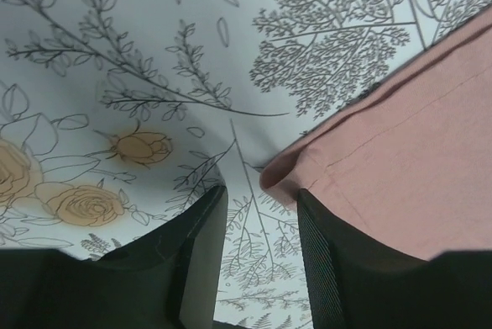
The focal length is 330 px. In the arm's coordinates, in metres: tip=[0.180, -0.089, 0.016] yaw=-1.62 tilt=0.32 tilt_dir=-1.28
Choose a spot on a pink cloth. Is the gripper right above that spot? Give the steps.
Pink cloth: at (426, 165)
Where the gripper would land: (255, 185)
Offset right in the image ≈ 0.095 m
Offset up in the image ≈ -0.010 m (as if seen from straight overhead; perspective puts the point's pixel above the landing spot)
Image right, in the arm's axes = (cos(yaw), sin(yaw)) = (cos(-1.62), sin(-1.62)) = (-0.049, -0.999)
Image up, in the arm's axes = (-sin(yaw), cos(yaw)) = (0.999, -0.049)
Move = offset right × image right + offset up × image up = 0.095 × (-0.049, -0.999) + (-0.010) × (0.999, -0.049) = (-0.015, -0.094) m
Target = tip + move = (0.180, -0.089) + (-0.015, -0.094) = (0.165, -0.183) m
Distance to move = √((-0.015)² + (-0.094)²) = 0.095 m
Lined up (within 0.02 m)? 0.095 ≥ 0.02, so no
